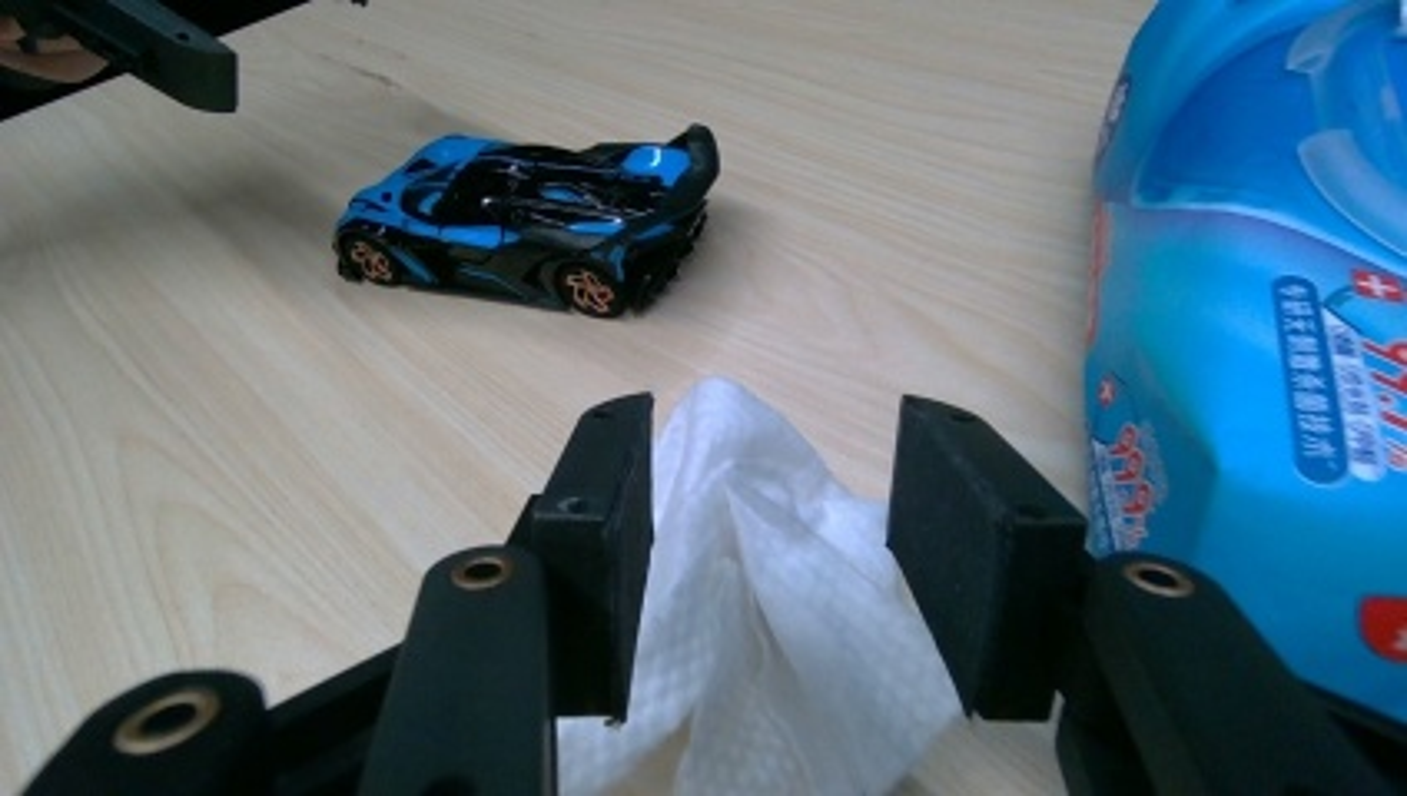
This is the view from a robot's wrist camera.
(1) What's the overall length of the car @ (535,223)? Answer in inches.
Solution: roughly 5.2 inches
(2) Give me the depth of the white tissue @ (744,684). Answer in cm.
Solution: roughly 13.3 centimetres
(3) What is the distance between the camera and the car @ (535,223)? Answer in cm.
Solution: roughly 22.7 centimetres
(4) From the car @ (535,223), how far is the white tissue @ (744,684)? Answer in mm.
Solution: roughly 155 millimetres
